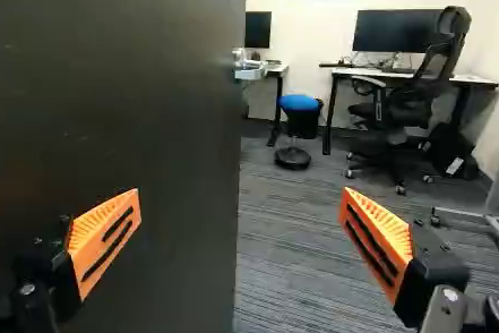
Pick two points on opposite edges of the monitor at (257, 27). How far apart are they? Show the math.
Real span ≈ 34.7 cm
Opposite edges: (257, 48), (258, 12)
Span in the image = √((258 - 257)² + (48 - 12)²) = 36 px
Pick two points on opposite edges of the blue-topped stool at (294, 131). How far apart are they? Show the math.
Real span ≈ 62.3 cm
Opposite edges: (287, 168), (302, 96)
Span in the image = √((302 - 287)² + (168 - 96)²) = 74 px
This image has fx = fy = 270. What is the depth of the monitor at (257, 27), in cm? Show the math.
Distance from the camera = focal length · real span / span in the image = 270 · 34.7 / 36 = 260.2 cm
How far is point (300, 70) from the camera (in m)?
2.943
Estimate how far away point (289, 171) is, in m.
2.272
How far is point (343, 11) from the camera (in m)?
2.643
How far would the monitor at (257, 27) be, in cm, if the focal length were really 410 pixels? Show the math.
Distance from the camera = focal length · real span / span in the image = 410 · 34.7 / 36 = 395.2 cm
